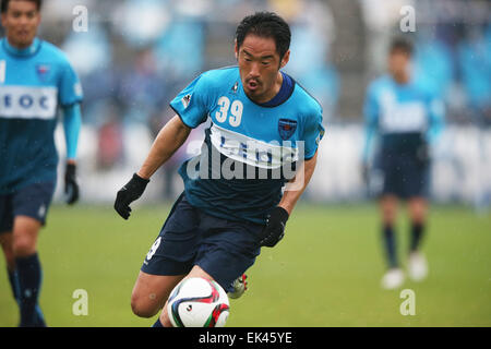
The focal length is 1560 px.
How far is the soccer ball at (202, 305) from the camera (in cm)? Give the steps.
Edges: (166, 304), (229, 304)
Actual size ≈ 35.9 cm
Size in pixels = 229 − 166 = 63 px
Depth = focal length × actual size ÷ size in pixels = 1560 × 35.9 ÷ 63 = 889.0 cm
